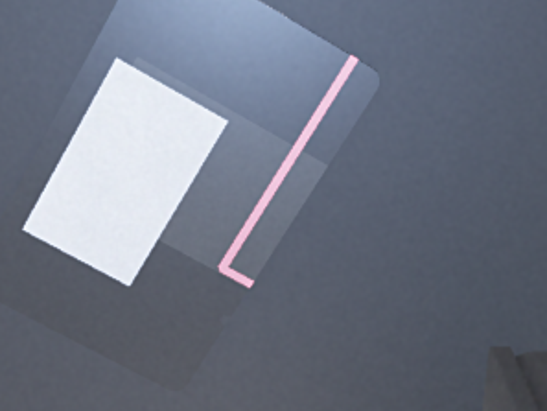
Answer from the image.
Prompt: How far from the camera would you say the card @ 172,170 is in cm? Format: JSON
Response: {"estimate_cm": 20.2}

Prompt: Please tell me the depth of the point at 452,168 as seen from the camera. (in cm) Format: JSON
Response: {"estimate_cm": 20.3}

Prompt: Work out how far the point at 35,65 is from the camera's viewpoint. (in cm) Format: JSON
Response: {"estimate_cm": 19.5}

